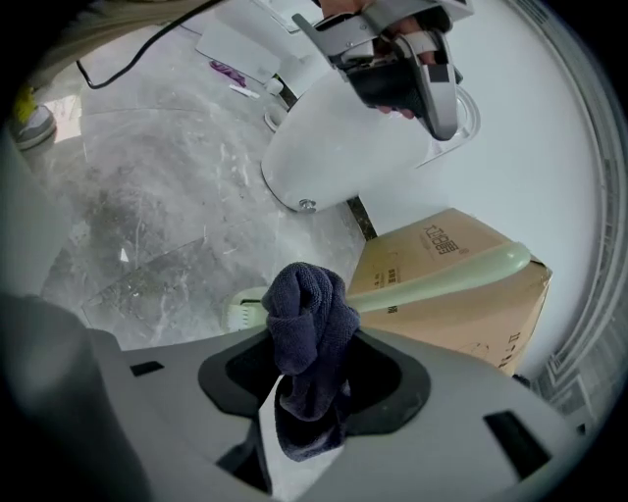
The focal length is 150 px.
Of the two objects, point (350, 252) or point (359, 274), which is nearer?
point (359, 274)

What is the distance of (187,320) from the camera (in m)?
0.178

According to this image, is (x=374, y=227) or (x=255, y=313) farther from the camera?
(x=374, y=227)

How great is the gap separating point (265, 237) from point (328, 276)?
0.297m

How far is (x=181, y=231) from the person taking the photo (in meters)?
0.208

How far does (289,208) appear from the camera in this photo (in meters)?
0.478

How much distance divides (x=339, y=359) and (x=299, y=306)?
0.042 m

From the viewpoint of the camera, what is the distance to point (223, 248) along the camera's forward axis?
0.267 meters

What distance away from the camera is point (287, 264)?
15.36 inches

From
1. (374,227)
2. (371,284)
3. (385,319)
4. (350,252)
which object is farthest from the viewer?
(374,227)

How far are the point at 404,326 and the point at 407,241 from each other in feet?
1.595

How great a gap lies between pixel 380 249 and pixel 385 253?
0.262ft

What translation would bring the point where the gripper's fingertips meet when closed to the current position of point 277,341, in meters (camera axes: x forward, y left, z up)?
(-0.028, 0.015, 0.000)

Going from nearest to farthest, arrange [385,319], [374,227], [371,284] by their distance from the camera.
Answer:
[385,319] → [371,284] → [374,227]

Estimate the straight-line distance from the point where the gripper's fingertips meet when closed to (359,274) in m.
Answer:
0.616

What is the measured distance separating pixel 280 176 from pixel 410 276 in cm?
52.4

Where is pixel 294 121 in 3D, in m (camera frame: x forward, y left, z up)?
(0.277, 0.047, 0.306)

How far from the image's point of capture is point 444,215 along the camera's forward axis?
2.268 ft

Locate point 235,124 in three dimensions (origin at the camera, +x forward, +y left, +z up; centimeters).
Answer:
(38.5, 27.8, 45.1)

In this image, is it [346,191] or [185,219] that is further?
[346,191]

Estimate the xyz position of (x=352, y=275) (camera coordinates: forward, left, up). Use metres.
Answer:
(0.703, -0.183, -0.111)

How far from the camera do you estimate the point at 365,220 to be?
3.386 feet

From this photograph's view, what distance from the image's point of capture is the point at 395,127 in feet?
0.714

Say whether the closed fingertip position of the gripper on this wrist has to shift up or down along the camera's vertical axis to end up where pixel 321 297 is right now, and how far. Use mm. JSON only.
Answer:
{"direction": "up", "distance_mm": 23}

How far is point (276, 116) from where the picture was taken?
51.6 centimetres

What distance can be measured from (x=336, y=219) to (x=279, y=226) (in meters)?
0.419

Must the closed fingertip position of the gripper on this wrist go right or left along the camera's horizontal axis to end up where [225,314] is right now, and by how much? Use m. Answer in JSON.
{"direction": "left", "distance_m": 0.153}
